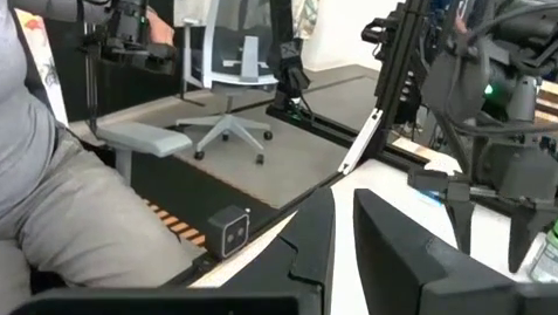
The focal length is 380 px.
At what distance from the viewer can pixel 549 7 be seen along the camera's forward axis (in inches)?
12.36

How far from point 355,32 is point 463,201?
4428 millimetres

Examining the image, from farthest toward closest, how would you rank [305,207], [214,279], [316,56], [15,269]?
[316,56]
[15,269]
[214,279]
[305,207]

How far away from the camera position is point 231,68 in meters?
2.415

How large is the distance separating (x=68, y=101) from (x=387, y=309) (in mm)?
2873

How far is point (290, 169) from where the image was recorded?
2695 millimetres

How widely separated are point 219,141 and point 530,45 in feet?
8.812

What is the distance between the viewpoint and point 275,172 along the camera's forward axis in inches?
102.68

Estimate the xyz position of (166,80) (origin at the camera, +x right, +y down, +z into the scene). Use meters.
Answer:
(-0.970, -0.677, 3.414)

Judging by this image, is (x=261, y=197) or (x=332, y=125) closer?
(x=332, y=125)

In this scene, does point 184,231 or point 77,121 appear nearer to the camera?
point 184,231

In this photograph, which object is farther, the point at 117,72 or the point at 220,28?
the point at 117,72

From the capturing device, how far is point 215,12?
2.227m

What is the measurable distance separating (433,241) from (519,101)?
1.077 ft

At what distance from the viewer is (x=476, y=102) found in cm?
31.2

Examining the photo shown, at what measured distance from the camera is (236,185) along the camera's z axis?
237.6 cm

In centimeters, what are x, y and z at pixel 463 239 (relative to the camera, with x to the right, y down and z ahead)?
(19.0, 8.5, 37.7)

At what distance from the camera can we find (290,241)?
0.243ft

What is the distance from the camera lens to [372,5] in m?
4.096

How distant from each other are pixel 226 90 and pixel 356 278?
2.122 metres

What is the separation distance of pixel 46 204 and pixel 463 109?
1.836 feet

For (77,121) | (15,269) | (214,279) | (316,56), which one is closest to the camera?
(214,279)

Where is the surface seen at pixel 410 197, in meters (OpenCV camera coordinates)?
(0.235, 0.071, 0.665)
